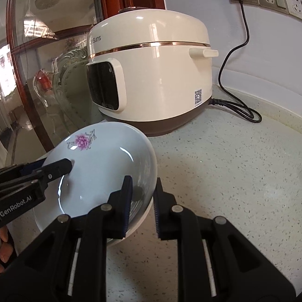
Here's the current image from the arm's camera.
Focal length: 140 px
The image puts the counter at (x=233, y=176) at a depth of 0.17 m.
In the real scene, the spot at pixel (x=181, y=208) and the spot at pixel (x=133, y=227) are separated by 0.04 m, point to point.
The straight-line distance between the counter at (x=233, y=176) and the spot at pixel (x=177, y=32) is 0.21 m.
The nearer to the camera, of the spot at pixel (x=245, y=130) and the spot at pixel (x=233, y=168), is the spot at pixel (x=233, y=168).
